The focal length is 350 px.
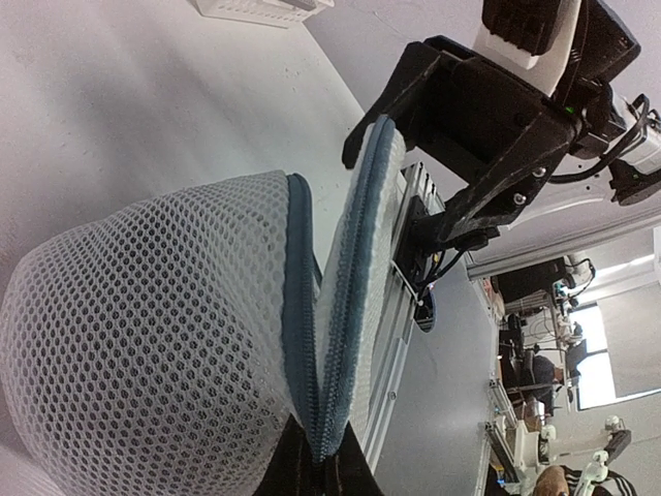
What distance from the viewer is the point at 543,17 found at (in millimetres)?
109

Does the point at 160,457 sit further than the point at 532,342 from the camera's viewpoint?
No

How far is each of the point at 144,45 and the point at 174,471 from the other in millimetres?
344

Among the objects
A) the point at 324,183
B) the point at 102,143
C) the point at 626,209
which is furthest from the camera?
the point at 626,209

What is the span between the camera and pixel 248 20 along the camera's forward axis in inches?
15.89

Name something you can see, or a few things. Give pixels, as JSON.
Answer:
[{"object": "blue-grey zipper", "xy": [301, 341]}]

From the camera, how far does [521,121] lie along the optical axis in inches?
6.03

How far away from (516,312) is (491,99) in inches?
118.32

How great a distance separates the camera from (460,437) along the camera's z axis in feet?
1.834

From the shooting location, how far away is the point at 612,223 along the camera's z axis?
0.598m

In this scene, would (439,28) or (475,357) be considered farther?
(475,357)

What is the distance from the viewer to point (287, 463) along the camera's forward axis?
6.5 cm

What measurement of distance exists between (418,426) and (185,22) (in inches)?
23.68

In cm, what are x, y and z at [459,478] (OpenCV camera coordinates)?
(25.5, 43.9, 52.1)

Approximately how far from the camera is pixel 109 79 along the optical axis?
0.241m

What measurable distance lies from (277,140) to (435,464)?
525 millimetres

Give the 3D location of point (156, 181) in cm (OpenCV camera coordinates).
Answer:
(-13.2, -4.9, 25.9)

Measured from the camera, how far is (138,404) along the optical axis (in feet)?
0.367
